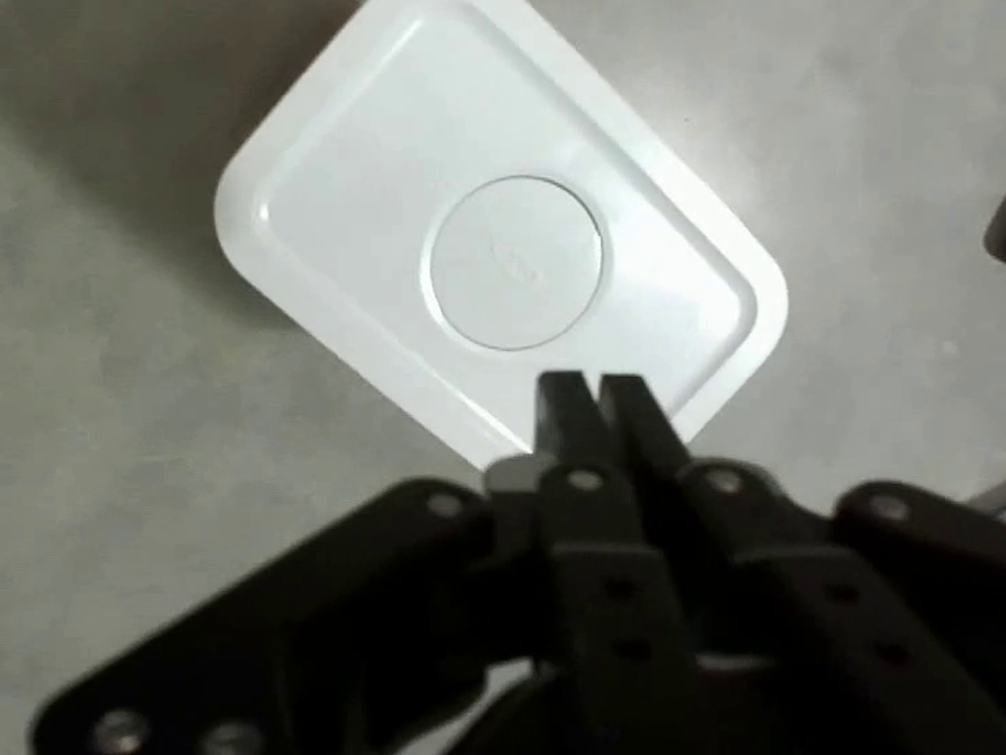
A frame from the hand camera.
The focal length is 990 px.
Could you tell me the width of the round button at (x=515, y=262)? 1.9 inches.
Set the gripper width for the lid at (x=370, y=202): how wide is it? 4.2 inches.
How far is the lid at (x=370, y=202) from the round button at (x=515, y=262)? 1.7 inches.
